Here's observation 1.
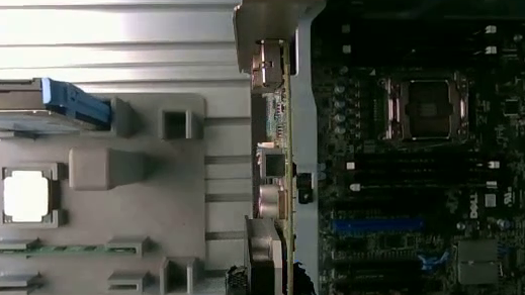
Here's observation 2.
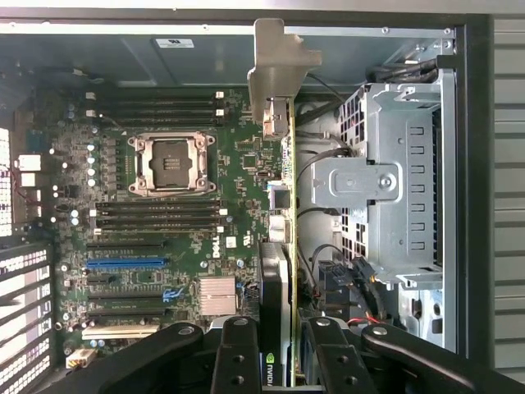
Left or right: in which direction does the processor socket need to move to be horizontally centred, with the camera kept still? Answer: Right
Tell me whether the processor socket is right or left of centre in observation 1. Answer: Right
